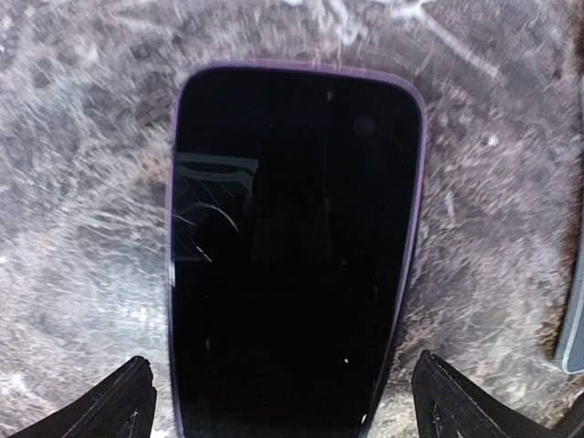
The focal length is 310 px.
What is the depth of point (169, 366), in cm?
10.9
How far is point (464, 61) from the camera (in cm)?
9.5
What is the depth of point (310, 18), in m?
0.096
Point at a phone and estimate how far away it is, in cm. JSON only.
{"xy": [295, 187], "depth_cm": 8.9}
